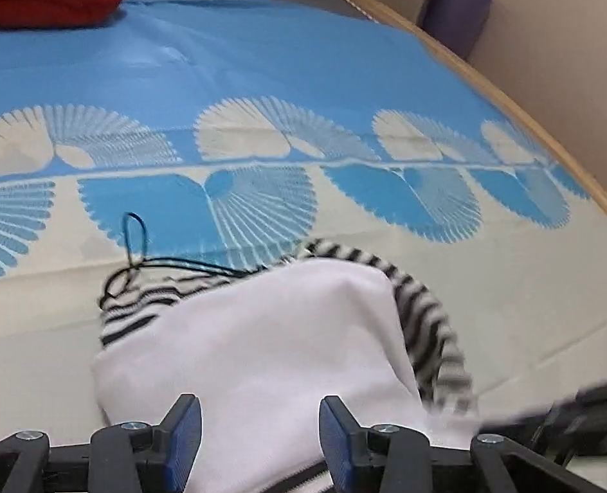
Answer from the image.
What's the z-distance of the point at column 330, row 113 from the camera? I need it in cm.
72.6
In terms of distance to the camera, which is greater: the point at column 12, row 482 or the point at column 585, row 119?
point at column 585, row 119
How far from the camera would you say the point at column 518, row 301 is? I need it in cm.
54.2
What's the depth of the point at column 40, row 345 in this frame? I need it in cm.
30.3
